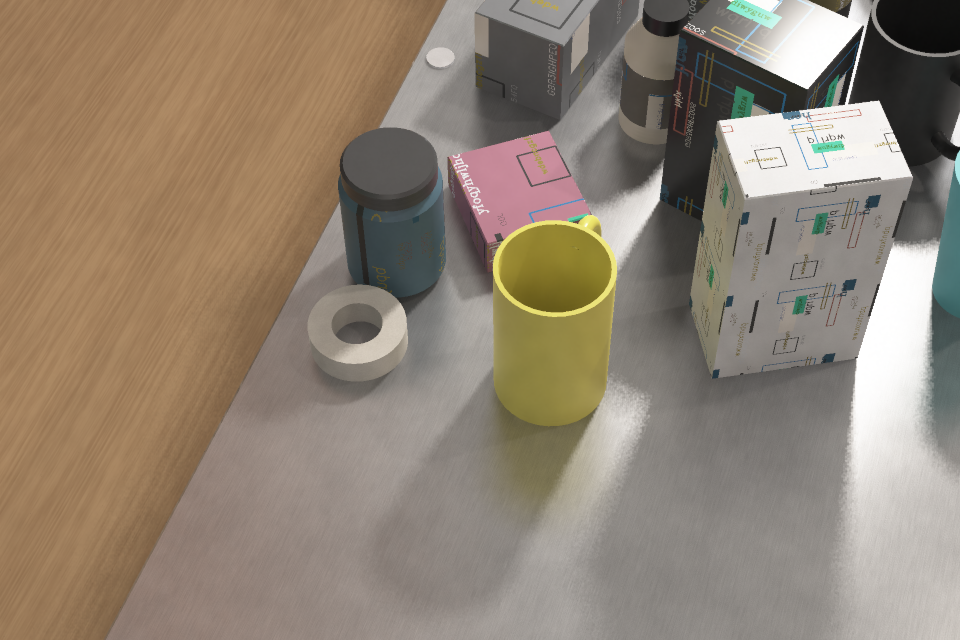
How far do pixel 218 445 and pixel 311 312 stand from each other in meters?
0.102

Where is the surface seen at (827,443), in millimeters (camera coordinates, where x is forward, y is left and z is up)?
(951, -209, -74)

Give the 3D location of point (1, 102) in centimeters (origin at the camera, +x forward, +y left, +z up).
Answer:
(219.6, 66.4, 30.2)

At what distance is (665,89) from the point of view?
105.8cm

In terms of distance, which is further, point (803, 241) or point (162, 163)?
point (162, 163)

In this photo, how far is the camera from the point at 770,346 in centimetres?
96.2

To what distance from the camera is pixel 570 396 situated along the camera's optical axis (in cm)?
93.8

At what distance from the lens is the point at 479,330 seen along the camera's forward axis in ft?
3.298

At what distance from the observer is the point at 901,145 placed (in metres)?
1.070

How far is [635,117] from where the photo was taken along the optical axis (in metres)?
1.087

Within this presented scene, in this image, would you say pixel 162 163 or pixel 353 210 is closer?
pixel 353 210

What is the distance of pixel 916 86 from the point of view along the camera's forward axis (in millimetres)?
1026

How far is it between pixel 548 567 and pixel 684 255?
24.8 centimetres

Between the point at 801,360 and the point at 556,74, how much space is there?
10.36 inches

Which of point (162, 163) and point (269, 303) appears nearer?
point (269, 303)

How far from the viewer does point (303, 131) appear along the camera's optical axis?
7.075 feet

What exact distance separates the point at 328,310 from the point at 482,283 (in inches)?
4.12
